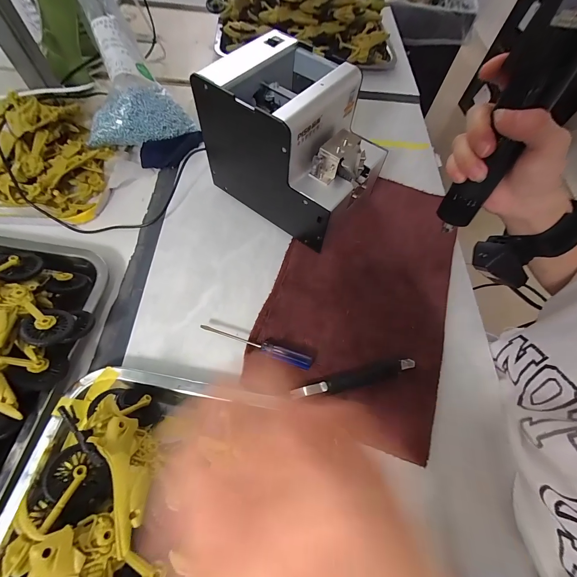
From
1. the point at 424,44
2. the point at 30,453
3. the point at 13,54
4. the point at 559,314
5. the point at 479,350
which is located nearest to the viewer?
the point at 30,453

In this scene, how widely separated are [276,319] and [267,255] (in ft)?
0.299

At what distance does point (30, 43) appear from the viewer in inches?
14.36

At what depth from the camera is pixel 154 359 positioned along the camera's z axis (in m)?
0.293

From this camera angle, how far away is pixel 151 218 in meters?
0.366

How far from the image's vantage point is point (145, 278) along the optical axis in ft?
1.097

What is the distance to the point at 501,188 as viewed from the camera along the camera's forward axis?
25.7 cm

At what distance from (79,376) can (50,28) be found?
478 millimetres

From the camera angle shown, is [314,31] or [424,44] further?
[424,44]

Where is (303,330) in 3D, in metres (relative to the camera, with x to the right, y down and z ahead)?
(0.017, 0.046, 0.308)

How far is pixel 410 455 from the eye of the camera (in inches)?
10.37

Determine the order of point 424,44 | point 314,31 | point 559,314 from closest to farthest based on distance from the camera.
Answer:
1. point 559,314
2. point 314,31
3. point 424,44

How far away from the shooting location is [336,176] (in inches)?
12.21

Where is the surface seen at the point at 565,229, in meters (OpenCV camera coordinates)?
(0.269, -0.057, 0.274)

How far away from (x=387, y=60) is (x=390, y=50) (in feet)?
0.054

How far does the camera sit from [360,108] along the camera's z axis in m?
0.509

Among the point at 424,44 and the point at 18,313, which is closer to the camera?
the point at 18,313

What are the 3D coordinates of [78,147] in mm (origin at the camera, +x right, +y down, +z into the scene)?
(-273, -183, 367)

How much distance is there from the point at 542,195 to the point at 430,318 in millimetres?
150

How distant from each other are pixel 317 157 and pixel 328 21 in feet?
1.388

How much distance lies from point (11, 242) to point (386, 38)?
693mm

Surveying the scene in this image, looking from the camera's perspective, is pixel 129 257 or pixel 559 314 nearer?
pixel 559 314

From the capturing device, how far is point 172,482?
0.201m
